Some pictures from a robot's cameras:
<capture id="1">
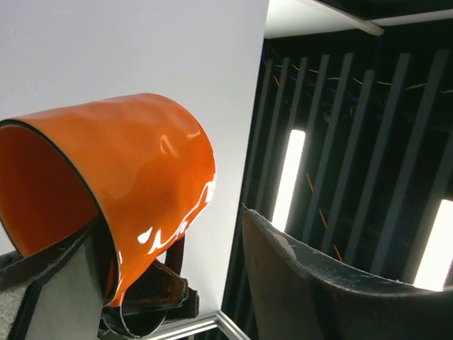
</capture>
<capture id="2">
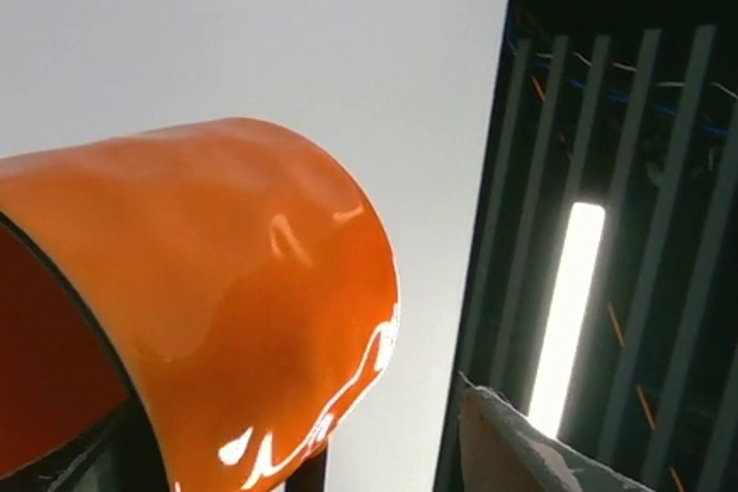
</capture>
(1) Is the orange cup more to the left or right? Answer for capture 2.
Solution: left
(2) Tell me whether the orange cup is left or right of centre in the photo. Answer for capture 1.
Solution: left
